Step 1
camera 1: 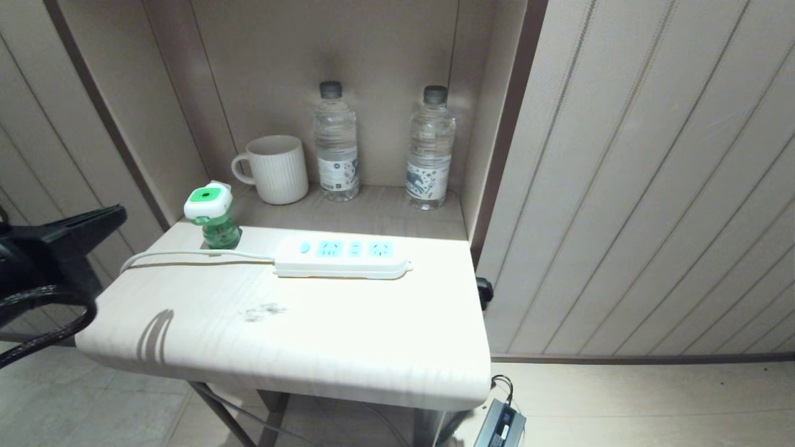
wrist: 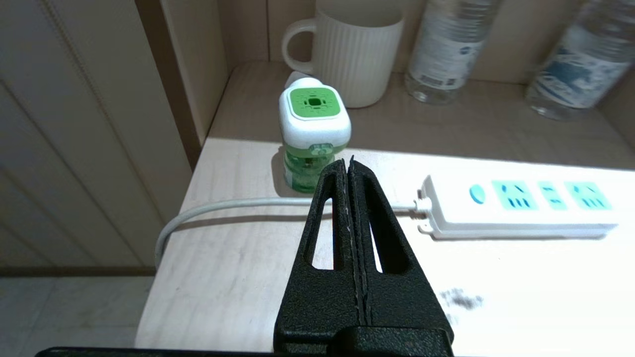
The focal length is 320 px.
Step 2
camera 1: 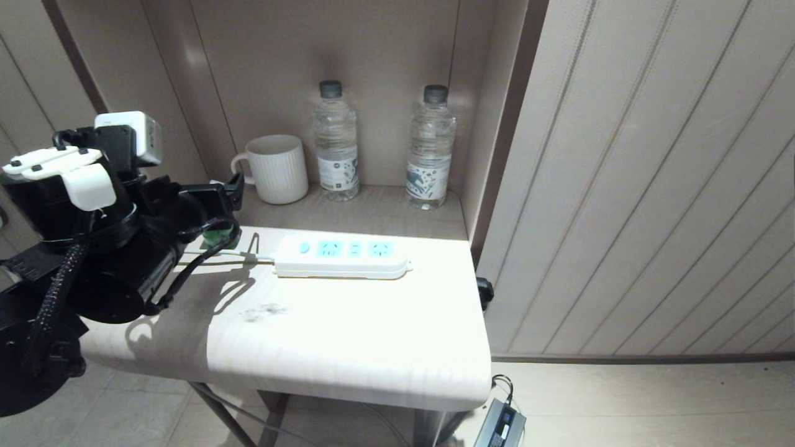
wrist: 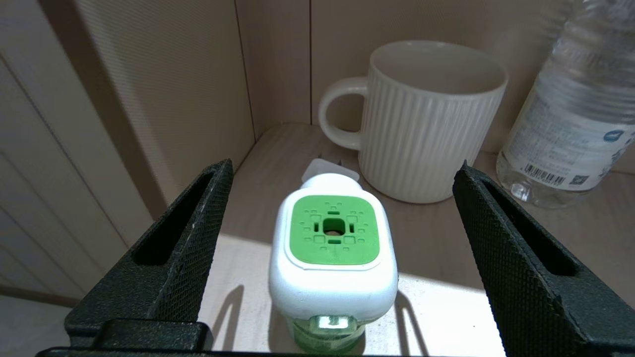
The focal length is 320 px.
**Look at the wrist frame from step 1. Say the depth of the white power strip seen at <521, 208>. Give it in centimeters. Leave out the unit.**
25.2

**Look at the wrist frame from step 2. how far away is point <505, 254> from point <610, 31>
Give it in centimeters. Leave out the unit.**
18.2

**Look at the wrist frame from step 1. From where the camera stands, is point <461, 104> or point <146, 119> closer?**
point <461, 104>

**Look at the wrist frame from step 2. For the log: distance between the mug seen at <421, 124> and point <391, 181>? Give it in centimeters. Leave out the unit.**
5.5

